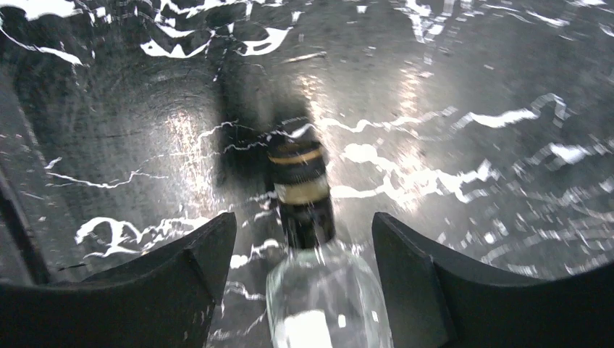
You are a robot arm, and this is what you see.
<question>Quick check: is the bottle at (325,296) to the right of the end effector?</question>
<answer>yes</answer>
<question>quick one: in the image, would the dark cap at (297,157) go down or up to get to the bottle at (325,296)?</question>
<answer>down</answer>
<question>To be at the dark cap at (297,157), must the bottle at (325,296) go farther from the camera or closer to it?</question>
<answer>closer</answer>
